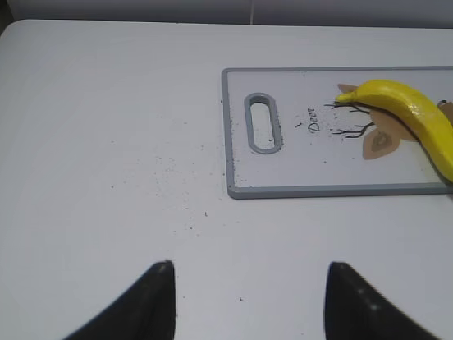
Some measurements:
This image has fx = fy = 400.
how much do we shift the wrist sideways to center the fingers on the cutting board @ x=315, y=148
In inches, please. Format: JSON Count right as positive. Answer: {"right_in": 3.1}
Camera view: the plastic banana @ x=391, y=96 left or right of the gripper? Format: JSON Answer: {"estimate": "right"}
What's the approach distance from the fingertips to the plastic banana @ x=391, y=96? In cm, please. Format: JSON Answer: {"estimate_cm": 40.2}
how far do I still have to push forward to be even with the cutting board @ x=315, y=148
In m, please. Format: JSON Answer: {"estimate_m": 0.358}
